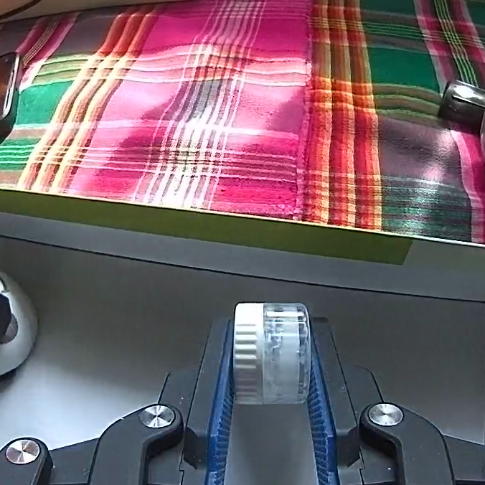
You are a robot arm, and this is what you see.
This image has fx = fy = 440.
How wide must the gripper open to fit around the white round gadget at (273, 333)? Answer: I'd say 1.8 cm.
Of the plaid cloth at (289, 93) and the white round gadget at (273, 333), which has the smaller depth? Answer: The white round gadget is in front.
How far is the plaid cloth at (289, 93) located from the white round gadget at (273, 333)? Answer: Roughly 13.4 cm in a straight line.
